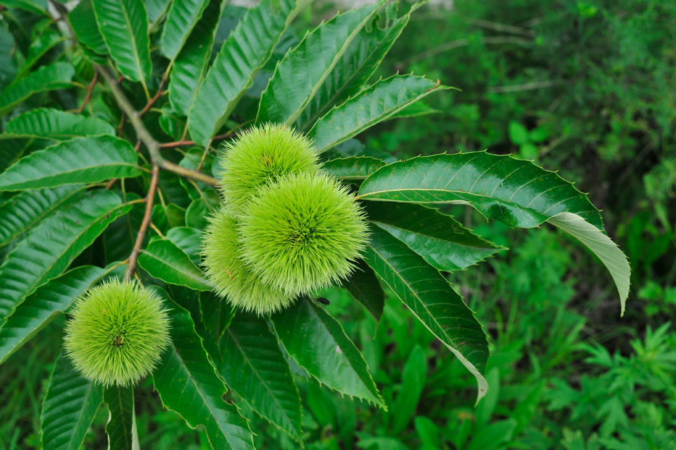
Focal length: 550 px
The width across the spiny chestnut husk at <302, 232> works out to 6.1 cm.
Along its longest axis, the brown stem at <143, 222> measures 6.7 cm.
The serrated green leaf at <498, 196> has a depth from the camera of 25.7 cm.
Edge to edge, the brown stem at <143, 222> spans 0.4 cm.
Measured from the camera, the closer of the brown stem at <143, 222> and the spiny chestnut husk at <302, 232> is the spiny chestnut husk.
